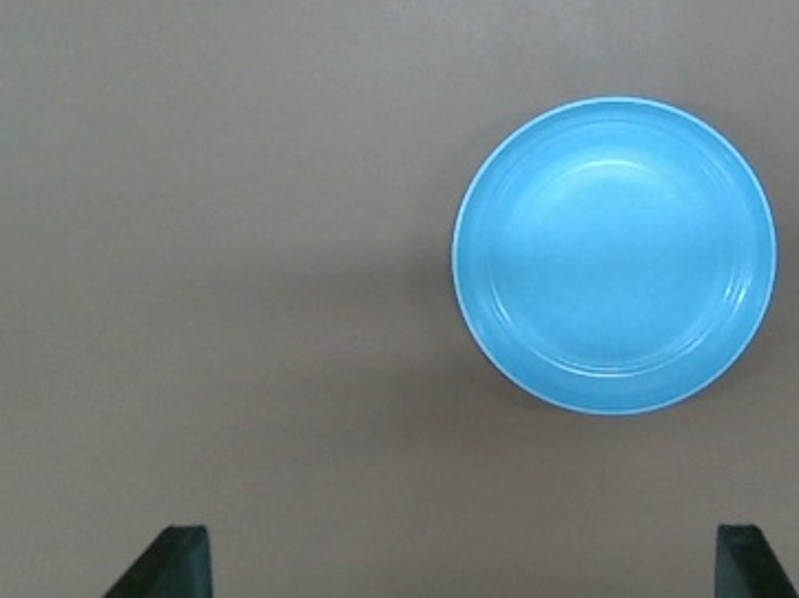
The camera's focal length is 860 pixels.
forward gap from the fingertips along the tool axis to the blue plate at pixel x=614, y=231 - 38.2 cm
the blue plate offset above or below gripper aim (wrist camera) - 2.2 cm up
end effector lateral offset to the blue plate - 6.9 cm to the right
